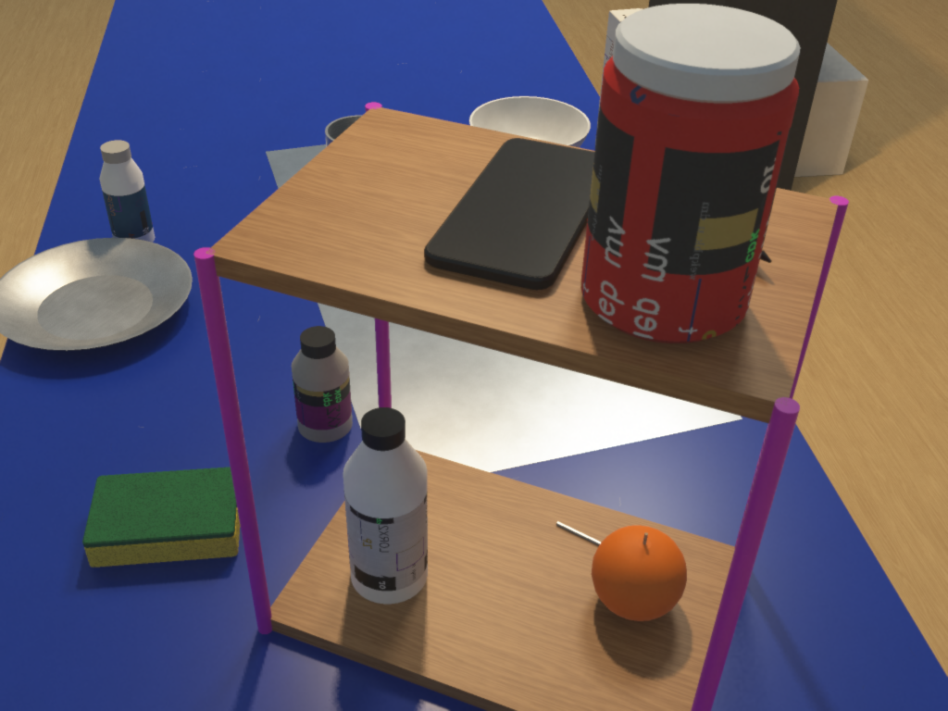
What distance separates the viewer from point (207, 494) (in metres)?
0.830

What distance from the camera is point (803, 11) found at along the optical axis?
8.319ft

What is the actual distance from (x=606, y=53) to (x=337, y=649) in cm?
85.5

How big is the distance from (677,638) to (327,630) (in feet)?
0.838

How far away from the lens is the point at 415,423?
94.6cm

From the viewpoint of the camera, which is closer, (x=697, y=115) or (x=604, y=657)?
(x=697, y=115)

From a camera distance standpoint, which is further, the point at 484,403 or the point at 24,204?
the point at 24,204

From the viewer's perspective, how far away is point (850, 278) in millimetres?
2594

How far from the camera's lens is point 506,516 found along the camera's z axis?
841 millimetres

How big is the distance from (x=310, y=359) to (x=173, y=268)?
0.305m

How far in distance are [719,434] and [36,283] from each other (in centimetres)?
71.9

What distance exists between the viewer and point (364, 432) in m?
0.689

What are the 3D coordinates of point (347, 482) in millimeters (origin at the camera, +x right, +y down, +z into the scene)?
(-88, 88, 712)

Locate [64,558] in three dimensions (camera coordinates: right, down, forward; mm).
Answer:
(-324, 161, 812)

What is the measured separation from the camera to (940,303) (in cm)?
251.7

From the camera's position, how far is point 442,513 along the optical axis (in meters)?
0.842

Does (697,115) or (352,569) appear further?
(352,569)
